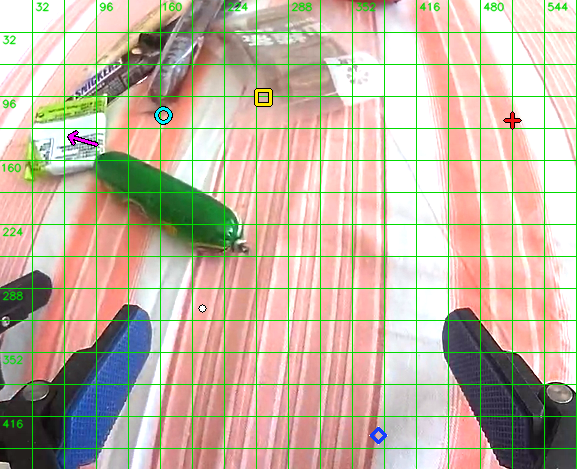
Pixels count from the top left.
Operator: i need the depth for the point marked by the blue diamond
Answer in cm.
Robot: 12.5
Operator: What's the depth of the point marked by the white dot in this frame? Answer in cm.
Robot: 15.9
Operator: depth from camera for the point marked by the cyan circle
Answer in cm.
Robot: 22.0
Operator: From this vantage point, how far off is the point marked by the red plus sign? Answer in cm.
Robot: 18.3
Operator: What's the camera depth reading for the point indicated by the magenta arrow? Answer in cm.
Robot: 20.2
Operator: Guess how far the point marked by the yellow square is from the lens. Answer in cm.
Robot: 21.4
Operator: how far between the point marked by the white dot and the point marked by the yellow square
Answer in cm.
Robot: 12.5
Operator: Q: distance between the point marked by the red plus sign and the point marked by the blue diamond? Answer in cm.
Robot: 17.4
